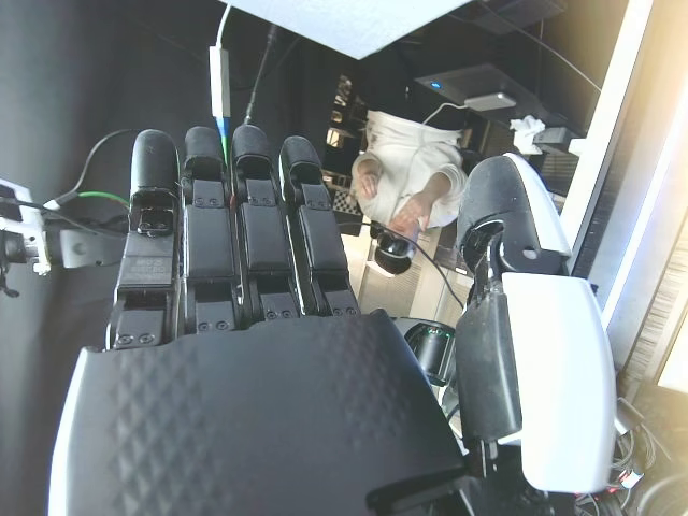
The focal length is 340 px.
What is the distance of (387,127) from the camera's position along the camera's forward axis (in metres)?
1.32

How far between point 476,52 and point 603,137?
0.43 metres

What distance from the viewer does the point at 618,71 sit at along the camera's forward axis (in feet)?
1.47

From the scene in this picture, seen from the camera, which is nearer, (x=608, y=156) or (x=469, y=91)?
(x=608, y=156)

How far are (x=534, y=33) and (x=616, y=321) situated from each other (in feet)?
2.20

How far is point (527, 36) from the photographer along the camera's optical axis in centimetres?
71.2

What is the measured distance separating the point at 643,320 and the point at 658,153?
0.19 metres

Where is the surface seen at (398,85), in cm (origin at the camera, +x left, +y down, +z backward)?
(-18.3, -70.3, -124.0)

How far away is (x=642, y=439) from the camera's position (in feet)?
0.91

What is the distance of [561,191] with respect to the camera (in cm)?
139.0

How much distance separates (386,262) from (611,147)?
4.042 feet

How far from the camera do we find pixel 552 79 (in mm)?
823

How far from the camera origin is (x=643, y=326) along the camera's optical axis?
0.36 meters

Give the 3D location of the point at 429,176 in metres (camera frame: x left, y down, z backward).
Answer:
(-0.320, -0.399, -1.354)

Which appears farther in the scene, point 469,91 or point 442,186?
point 442,186

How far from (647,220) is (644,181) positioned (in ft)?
0.15

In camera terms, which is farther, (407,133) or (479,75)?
(407,133)

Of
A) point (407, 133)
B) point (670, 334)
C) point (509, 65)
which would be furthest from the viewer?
point (407, 133)

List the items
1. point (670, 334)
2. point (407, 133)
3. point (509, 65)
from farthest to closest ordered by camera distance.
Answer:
point (407, 133) > point (509, 65) > point (670, 334)

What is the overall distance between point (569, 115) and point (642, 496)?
96.6 cm

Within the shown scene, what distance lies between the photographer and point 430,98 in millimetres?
1222

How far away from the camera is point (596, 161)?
0.47 m

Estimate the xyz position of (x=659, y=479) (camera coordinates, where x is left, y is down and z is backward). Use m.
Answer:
(-0.272, 0.176, -0.281)
